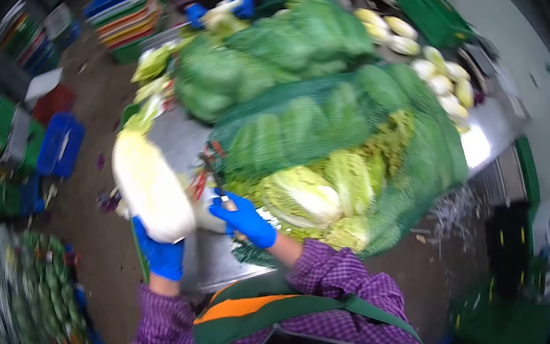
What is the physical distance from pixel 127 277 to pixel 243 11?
179.0 centimetres

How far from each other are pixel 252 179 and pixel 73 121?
1.989 m

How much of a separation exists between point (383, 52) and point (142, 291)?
3.893 feet

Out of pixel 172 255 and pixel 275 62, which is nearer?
pixel 172 255

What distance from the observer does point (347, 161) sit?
526mm

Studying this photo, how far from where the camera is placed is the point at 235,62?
545 millimetres

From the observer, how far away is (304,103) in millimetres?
546

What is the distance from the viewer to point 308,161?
0.530 m

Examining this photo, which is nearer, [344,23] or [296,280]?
[296,280]

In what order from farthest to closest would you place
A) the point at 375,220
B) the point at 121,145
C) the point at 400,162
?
the point at 400,162 → the point at 375,220 → the point at 121,145

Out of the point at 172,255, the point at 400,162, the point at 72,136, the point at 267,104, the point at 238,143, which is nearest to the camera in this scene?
the point at 172,255

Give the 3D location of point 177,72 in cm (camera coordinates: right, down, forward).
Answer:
(-30.3, -31.6, 57.8)

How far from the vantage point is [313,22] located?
0.540 meters

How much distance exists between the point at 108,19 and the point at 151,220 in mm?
2318

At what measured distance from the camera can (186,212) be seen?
0.981ft

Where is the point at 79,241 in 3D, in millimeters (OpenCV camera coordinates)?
(-1768, 628, 1269)

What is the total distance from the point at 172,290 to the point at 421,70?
46.10 inches

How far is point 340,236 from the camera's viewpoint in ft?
1.475

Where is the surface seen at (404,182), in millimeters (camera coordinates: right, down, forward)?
(293, 22, 426)

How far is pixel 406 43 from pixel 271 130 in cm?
82.7

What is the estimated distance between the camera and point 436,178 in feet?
1.310

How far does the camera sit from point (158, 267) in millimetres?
311

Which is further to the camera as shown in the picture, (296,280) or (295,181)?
(295,181)
